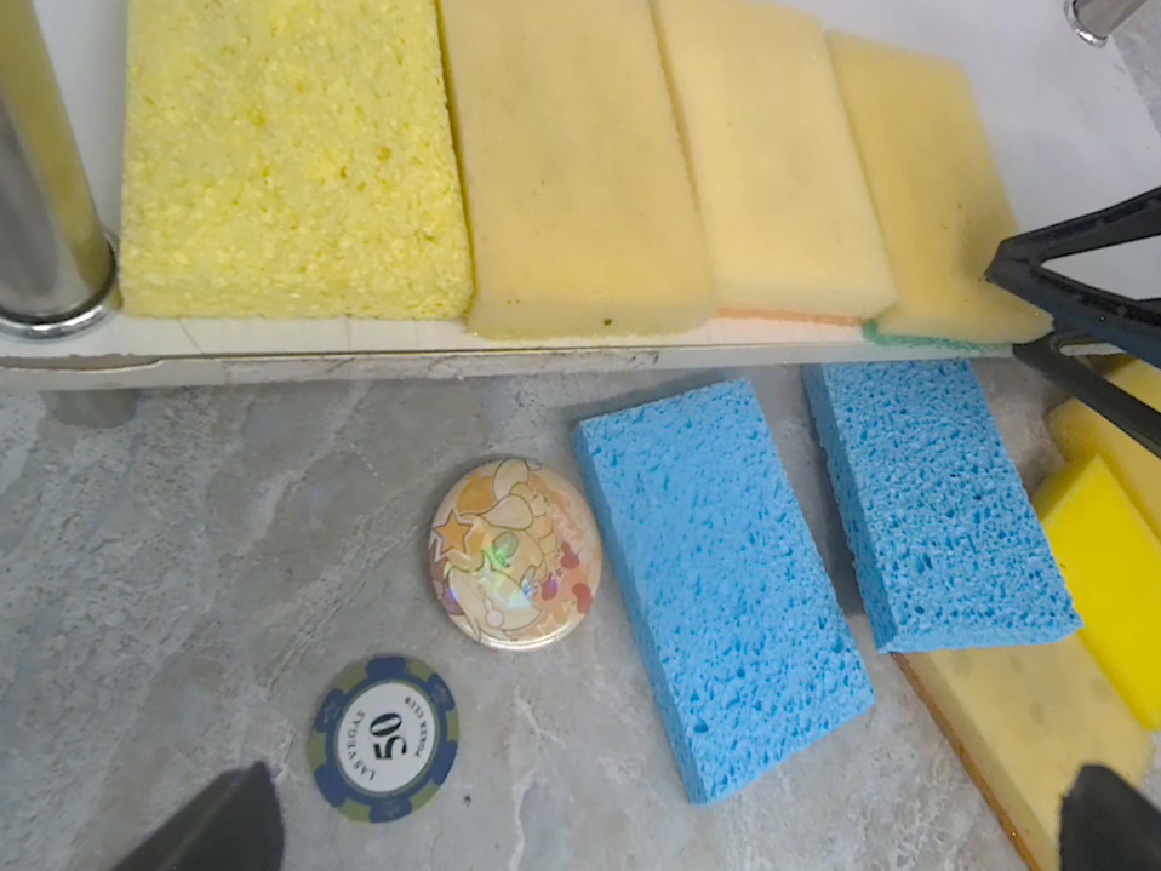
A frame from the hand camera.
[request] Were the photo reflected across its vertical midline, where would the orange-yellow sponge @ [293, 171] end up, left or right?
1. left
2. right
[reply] 2
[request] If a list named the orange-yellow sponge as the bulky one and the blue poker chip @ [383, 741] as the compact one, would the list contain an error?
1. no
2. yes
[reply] 1
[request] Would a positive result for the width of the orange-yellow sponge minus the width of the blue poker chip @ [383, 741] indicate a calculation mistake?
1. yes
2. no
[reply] 2
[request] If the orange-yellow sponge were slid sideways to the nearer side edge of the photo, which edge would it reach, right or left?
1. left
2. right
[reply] 1
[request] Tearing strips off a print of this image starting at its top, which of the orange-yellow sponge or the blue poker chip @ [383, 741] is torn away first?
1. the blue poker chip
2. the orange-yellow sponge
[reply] 2
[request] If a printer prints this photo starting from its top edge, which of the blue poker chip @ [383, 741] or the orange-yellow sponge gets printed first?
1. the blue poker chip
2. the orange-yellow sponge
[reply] 2
